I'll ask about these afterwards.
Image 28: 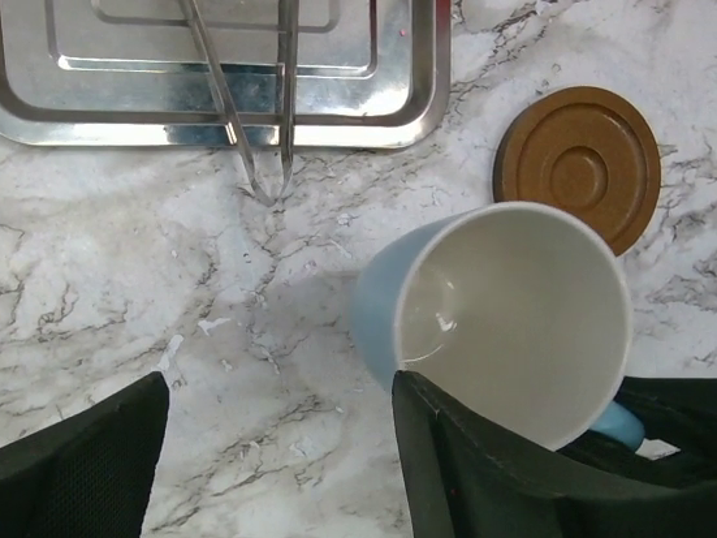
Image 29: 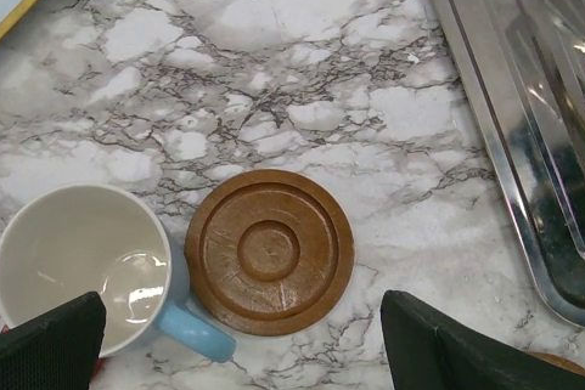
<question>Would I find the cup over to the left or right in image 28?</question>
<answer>right</answer>
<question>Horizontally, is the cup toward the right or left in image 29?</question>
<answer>left</answer>
